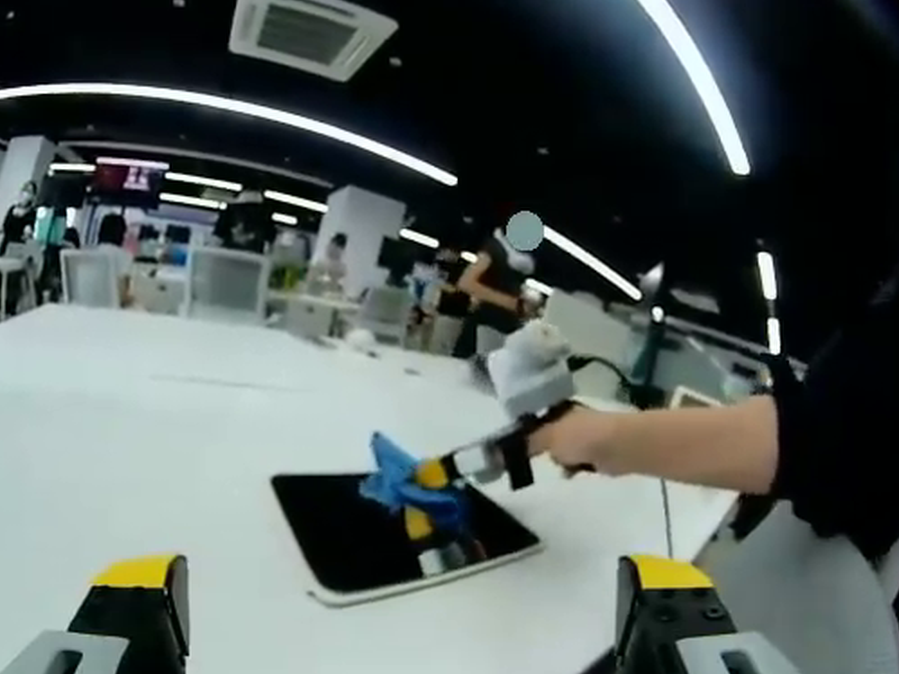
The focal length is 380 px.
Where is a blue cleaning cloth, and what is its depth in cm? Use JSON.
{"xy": [393, 489], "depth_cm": 37.0}
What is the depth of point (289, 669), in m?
0.160
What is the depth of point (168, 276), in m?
2.394
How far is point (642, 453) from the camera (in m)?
0.244
